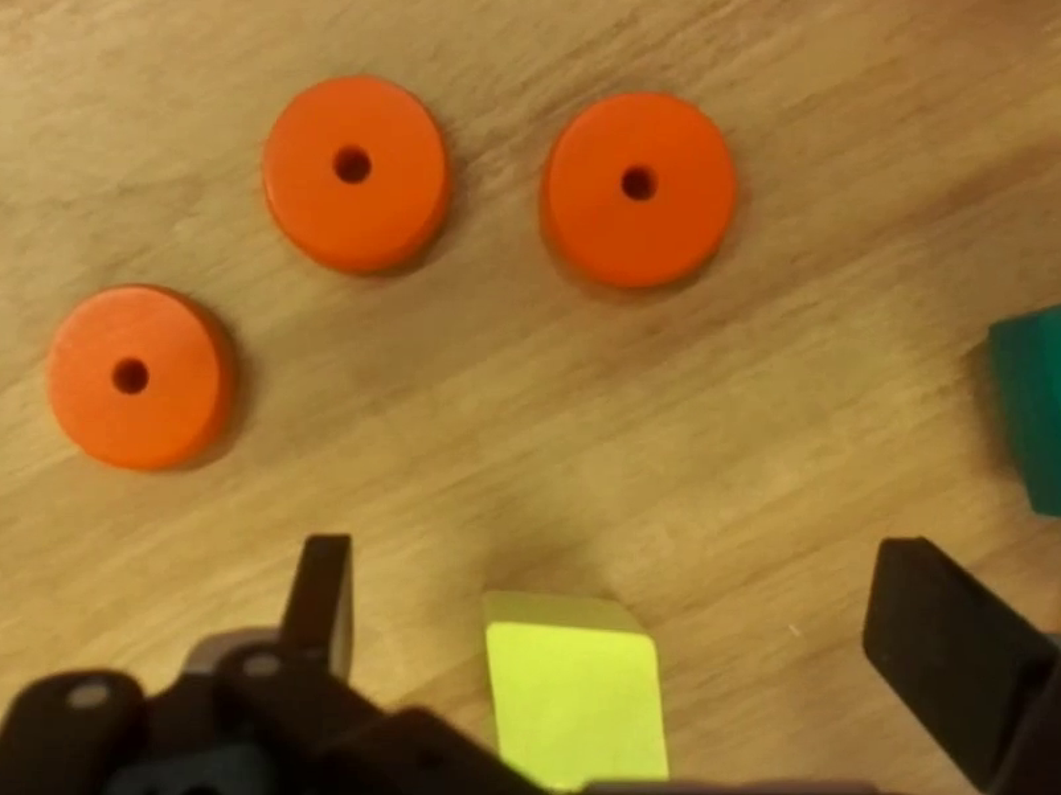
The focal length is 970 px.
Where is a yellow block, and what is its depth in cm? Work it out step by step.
Position in the image: (573, 660)
Edges: (493, 695), (658, 677)
Size in pixels = sqrt((658 - 493)^2 + (695 - 677)^2) = 166 px
Actual size ≈ 2.9 cm
Depth = focal length * actual size / size in pixels = 970 * 2.9 / 166 = 16.9 cm
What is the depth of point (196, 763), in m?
0.111
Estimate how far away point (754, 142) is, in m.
0.195
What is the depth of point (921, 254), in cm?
19.5
